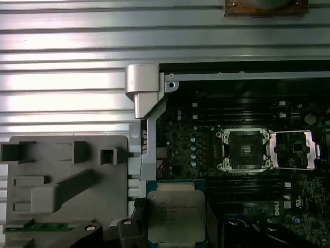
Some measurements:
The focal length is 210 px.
So which is further, the cpu at 175,215 or pixel 265,18? Pixel 265,18
What is the depth value of pixel 151,46, in millimetres? Around 388 mm
How far away from the viewer does pixel 116,72 sit, in millimetres? Around 385 mm
Is pixel 177,115 in front of pixel 218,63, as seen from the camera? Reply YES or NO. NO
Roughly how far is pixel 177,115 from the cpu at 175,215 in the actual scene, in millimetres? Around 223 mm
What's the spatial distance between pixel 116,72 and pixel 196,172, in millimetres? Around 233 mm
